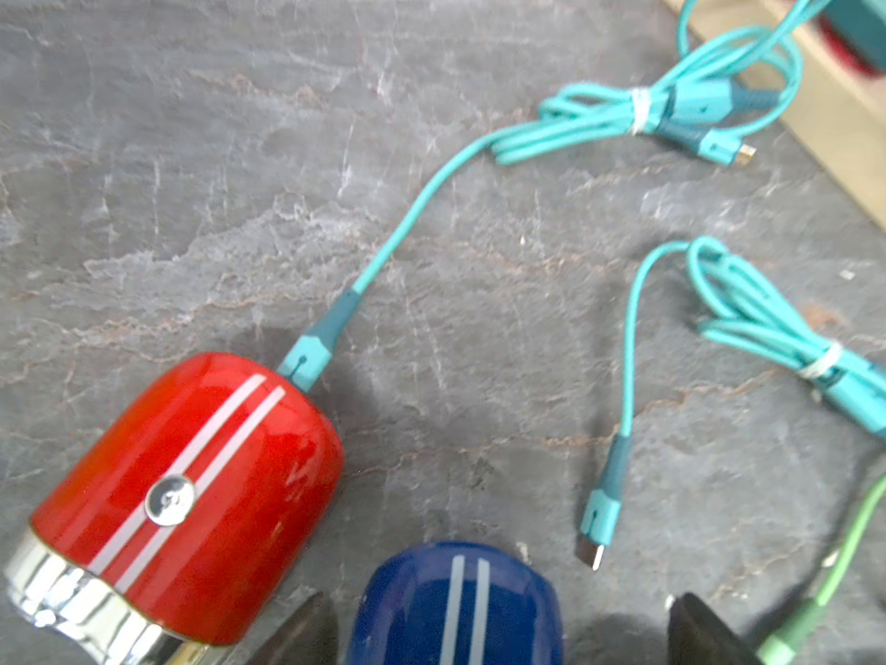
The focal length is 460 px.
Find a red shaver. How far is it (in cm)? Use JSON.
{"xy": [188, 494], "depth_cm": 10.8}
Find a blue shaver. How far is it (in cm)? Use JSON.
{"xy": [458, 644], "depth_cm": 10.8}
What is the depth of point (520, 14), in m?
0.199
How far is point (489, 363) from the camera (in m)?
0.159
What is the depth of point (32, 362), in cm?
13.9
